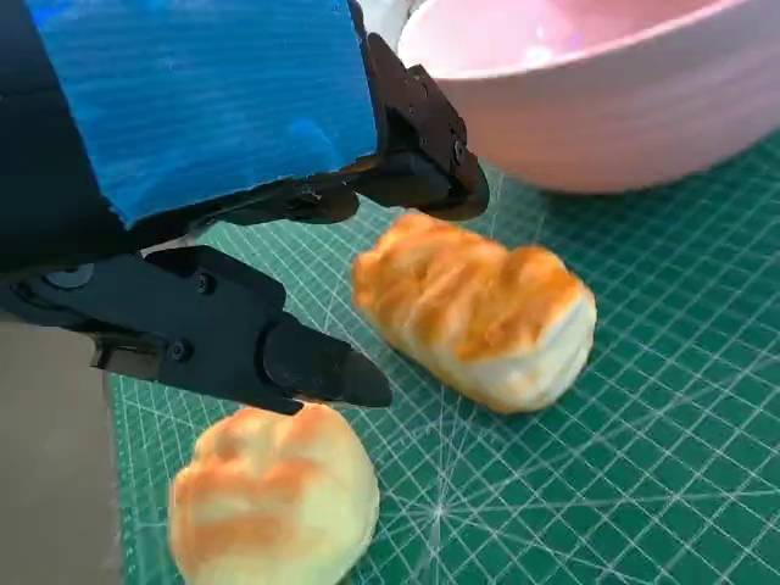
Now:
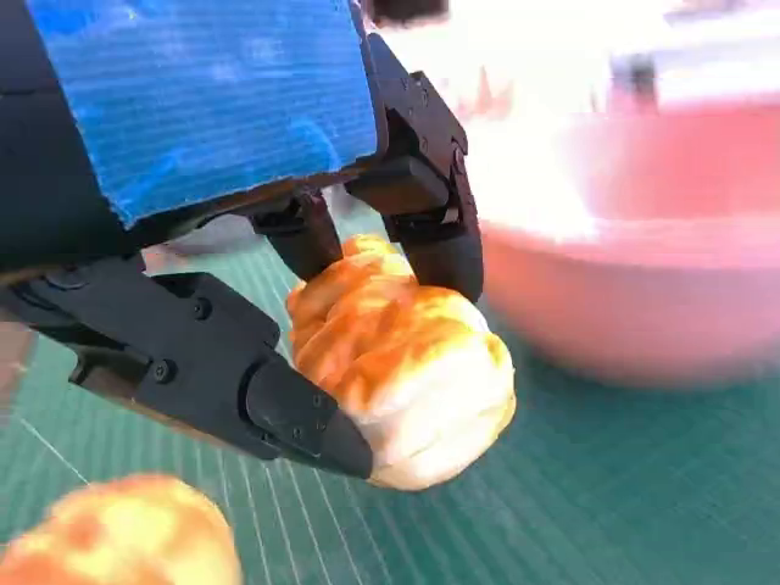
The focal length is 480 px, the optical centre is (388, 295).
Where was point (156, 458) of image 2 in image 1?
hidden
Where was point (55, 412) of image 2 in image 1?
[152, 392]
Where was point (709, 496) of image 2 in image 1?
[767, 266]
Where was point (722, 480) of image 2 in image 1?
[776, 248]
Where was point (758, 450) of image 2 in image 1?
out of view
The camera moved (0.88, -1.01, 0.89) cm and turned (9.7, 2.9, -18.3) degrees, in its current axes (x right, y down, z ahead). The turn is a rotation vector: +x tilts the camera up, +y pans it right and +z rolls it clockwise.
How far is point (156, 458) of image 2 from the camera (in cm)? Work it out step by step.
Same point in image 1: hidden, so can't triangulate
Depth by eye ≈ 22.9 cm
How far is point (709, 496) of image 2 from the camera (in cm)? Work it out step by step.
Same point in image 1: (767, 266)
Lens distortion: small
Corrected for the turn = (767, 266) rotated by (-9.7, -2.9, 18.3) degrees = (715, 461)
Shift in y = 461 - 496 = -35 px
Pixels from centre = 461 - 295 = 166 px
Depth = (focal length × move down - pixels from centre × move ahead) / shift = (480 × (-1.01) - 166 × 0.89) / (-35) = (-484.8 - 147.74) / (-35) = -632.54 / (-35) = 18.1 cm
